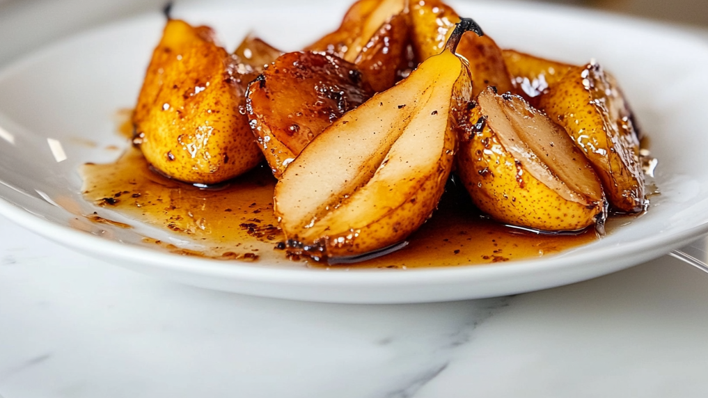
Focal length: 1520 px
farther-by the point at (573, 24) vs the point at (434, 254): 0.161 m
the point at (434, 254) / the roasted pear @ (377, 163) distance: 0.032 m
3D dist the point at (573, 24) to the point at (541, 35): 0.014 m
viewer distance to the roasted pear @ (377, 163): 0.458 m
